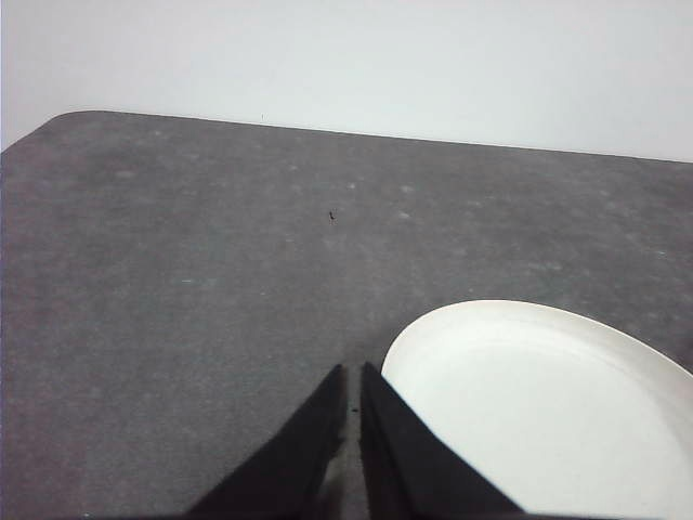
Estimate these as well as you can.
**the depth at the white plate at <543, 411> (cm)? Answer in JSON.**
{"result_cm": 29.2}

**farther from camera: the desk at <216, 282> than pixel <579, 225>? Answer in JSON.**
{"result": false}

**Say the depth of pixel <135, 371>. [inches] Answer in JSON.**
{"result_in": 11.0}

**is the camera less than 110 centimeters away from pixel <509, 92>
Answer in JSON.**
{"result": true}

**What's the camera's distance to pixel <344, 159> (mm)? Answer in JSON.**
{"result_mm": 622}

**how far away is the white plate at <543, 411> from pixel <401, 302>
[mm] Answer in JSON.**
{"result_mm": 123}

